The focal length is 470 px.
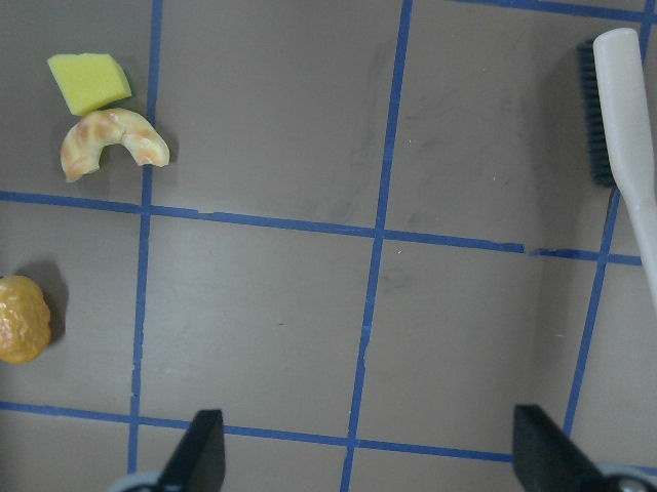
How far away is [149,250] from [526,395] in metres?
0.44

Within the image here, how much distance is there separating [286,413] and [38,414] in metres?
0.28

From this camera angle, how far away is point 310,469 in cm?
54.3

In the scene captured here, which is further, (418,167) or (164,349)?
(164,349)

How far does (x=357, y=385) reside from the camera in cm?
52.6

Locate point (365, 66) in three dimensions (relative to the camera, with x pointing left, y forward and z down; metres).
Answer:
(-0.031, 0.472, -0.176)

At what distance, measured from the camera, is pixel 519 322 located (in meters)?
0.51

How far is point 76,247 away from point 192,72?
223 millimetres

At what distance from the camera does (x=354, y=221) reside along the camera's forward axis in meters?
0.50

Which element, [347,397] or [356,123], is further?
[347,397]

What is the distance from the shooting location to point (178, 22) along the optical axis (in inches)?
18.44

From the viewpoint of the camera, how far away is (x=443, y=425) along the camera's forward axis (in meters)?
0.53

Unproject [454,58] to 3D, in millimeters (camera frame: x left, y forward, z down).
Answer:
(-119, 470, -183)

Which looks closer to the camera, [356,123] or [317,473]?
[356,123]

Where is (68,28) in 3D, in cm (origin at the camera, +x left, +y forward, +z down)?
(26.6, 47.1, -21.5)

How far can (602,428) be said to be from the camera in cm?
53.2

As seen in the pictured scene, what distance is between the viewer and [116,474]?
0.55 m

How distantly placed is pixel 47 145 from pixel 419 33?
39.5 centimetres

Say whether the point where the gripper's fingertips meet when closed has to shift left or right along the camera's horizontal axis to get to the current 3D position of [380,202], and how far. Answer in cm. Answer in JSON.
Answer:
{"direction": "right", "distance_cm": 3.7}

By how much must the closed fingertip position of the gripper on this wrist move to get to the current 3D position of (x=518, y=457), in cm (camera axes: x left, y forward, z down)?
(-4.5, -1.8, 0.5)

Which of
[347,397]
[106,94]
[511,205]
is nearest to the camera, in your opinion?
[106,94]

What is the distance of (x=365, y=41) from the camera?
1.536 ft

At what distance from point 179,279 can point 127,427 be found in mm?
187

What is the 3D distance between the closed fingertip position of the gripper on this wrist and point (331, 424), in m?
0.40

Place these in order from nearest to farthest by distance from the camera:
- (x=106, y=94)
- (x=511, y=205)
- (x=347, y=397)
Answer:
(x=106, y=94), (x=511, y=205), (x=347, y=397)

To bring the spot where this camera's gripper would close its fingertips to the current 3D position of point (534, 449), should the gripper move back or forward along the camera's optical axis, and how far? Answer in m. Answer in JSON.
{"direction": "back", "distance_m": 0.029}

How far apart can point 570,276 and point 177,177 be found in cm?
42.7
